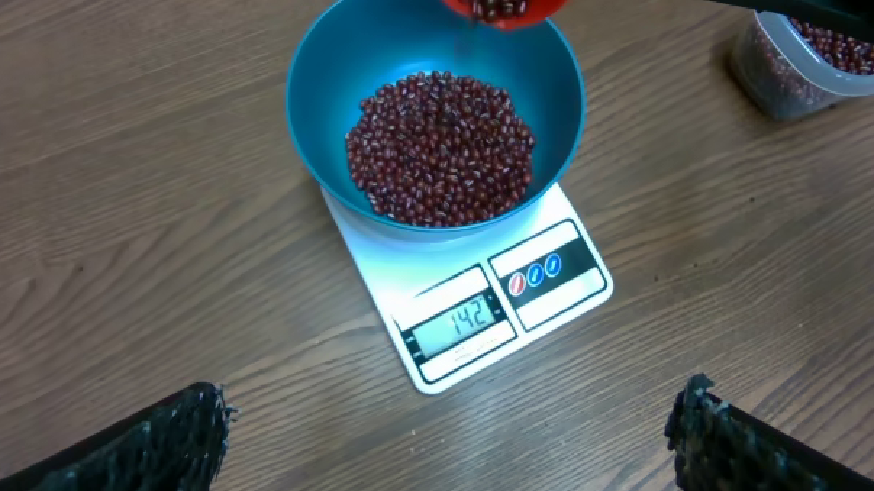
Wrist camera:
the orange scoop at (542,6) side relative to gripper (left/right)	Right
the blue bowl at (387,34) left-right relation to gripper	Left
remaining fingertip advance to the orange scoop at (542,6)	15.9 centimetres
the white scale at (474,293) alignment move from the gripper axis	Right by 1.3 centimetres, down by 9.8 centimetres
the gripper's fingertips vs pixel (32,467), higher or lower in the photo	Higher
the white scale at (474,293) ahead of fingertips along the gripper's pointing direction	20.0 centimetres
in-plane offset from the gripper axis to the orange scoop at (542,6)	Right by 3.9 centimetres, up by 7.5 centimetres
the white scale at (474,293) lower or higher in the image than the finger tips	Higher
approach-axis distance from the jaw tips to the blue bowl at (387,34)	27.3 centimetres
